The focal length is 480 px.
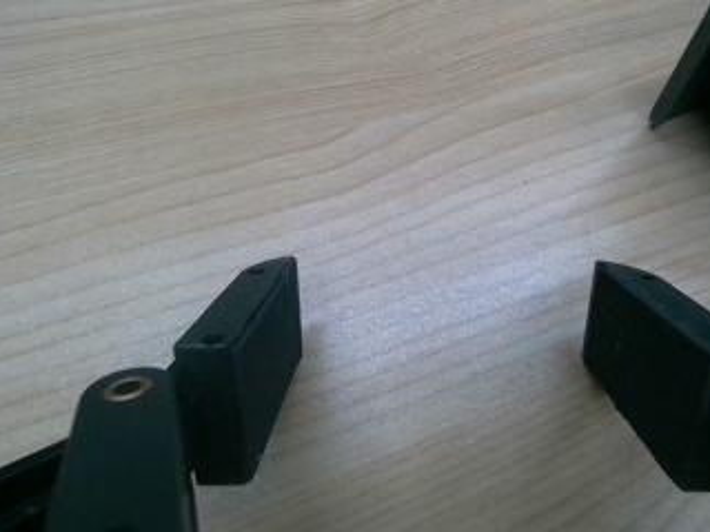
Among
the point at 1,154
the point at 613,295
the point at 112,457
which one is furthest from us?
the point at 1,154

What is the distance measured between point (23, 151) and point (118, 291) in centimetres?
6.0

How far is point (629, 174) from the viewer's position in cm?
12.9

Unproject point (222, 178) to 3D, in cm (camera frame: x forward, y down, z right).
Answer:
(13.8, -2.4, -3.6)

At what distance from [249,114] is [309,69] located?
0.026 meters

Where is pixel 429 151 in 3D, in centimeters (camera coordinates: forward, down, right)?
(13.7, -3.3, 2.2)

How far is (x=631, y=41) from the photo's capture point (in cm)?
15.5

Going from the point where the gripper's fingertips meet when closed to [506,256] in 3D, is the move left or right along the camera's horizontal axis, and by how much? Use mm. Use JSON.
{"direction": "right", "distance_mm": 19}

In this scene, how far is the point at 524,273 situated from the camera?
4.58 inches

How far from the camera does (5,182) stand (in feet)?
0.465

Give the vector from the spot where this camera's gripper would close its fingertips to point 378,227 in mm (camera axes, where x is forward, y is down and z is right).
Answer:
(14, -18, -13)

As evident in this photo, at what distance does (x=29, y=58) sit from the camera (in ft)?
0.550

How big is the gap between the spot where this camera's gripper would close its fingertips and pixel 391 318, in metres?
0.012

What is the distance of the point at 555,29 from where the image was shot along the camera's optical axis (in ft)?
0.526

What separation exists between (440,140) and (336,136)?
0.100 ft

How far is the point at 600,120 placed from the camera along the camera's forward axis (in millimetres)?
139

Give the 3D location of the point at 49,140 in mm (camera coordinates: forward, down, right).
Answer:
(149, -37, -89)

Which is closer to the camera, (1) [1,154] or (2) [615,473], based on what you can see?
(2) [615,473]

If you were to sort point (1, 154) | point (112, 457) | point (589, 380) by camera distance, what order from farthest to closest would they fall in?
1. point (1, 154)
2. point (589, 380)
3. point (112, 457)

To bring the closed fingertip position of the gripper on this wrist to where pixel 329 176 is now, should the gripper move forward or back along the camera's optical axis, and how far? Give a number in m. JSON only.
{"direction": "forward", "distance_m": 0.023}

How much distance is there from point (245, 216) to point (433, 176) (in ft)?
0.171

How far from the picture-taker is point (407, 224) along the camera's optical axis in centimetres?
12.6

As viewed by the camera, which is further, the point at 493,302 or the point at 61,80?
the point at 61,80

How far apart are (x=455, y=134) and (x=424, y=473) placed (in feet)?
0.306

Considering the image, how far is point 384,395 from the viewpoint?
105mm

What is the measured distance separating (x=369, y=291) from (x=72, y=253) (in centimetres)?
7.7

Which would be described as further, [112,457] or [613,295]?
[613,295]
